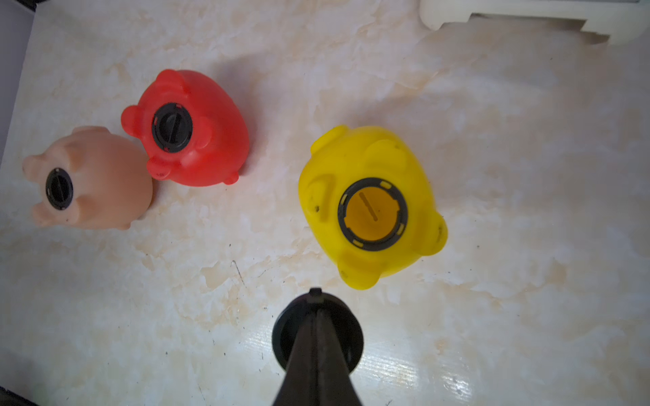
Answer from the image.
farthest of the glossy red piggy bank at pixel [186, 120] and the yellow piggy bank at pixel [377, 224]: the glossy red piggy bank
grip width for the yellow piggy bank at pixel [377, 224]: 8.6 cm
